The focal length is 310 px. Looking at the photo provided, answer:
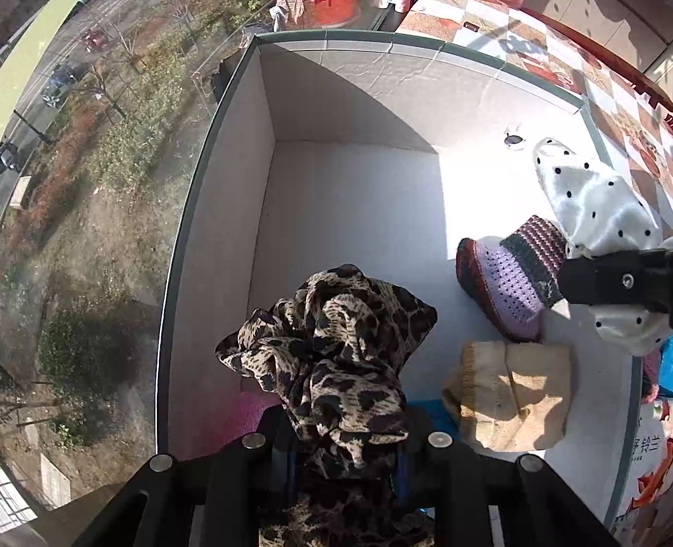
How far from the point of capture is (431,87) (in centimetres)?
15.9

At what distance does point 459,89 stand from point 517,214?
104mm

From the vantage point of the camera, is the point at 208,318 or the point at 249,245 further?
the point at 249,245

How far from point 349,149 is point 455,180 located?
0.264 ft

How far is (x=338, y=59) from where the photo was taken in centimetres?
14.2

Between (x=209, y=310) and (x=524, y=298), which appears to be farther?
(x=524, y=298)

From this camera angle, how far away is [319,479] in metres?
0.07

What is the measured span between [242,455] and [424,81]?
20.0cm

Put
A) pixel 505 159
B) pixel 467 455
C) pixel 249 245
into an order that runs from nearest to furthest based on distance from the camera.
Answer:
pixel 467 455 < pixel 249 245 < pixel 505 159

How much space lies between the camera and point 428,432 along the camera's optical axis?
3.15 inches

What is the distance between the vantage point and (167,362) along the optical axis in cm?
8.7

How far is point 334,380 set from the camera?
7.4 cm

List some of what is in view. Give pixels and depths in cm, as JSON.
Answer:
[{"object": "leopard-print scarf", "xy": [338, 359], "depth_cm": 8.3}, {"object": "white box", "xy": [353, 202], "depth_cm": 20.4}, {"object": "knitted hat", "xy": [509, 278], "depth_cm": 15.4}]

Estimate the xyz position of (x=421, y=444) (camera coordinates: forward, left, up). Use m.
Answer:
(0.075, -0.024, -0.047)

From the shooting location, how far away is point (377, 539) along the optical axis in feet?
0.21

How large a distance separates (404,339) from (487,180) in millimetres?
170

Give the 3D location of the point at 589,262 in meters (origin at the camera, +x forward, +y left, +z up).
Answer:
(0.086, -0.092, 0.007)

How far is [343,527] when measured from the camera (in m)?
0.06
